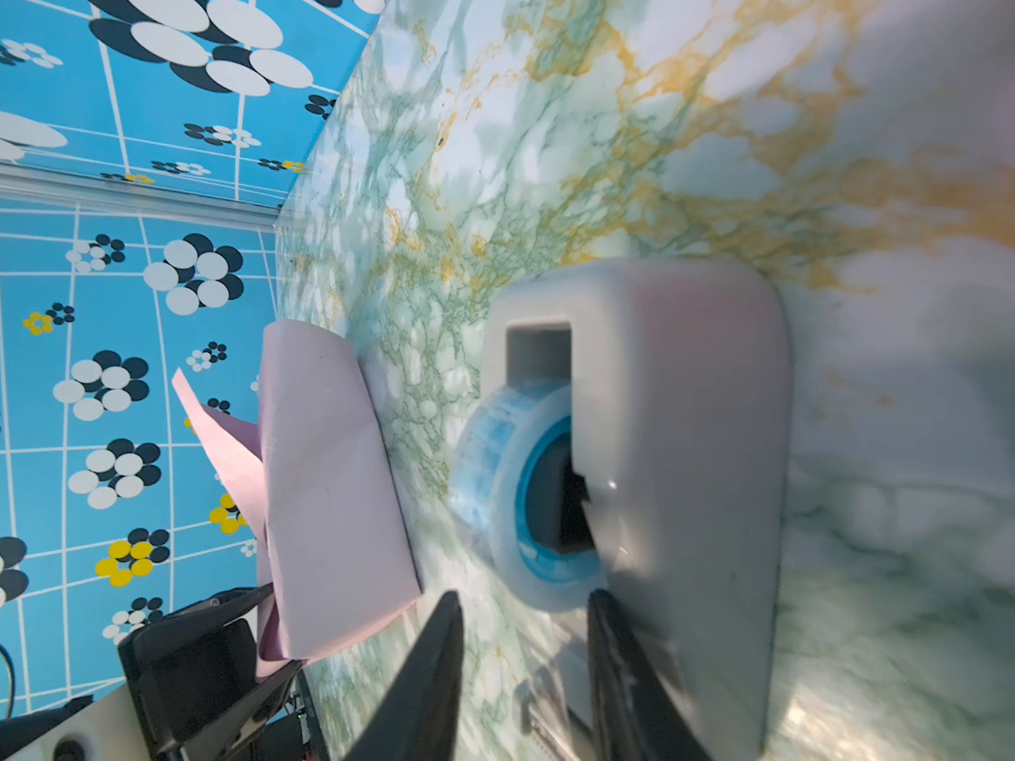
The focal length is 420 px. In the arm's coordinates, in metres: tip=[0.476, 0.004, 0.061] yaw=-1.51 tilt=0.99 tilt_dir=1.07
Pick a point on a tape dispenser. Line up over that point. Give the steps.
Tape dispenser: pixel (691, 428)
Going straight down, the gripper lands at: (658, 550)
Offset right in the image ≈ 0.031 m
Offset up in the image ≈ 0.040 m
Image right, in the arm's axes = (cos(yaw), sin(yaw)) = (cos(-1.51), sin(-1.51)) = (0.061, -0.998)
Image up, in the arm's axes = (-sin(yaw), cos(yaw)) = (0.998, 0.061)
Move = offset right · image right + offset up · image up = 0.031 · (0.061, -0.998) + 0.040 · (0.998, 0.061) = (0.042, -0.028) m
Target = tip + move = (0.476, 0.004) + (0.042, -0.028) = (0.518, -0.024) m
Length of the move = √(0.042² + (-0.028)²) = 0.050 m
Lined up before the move (within 0.02 m)? 0.050 ≥ 0.02, so no
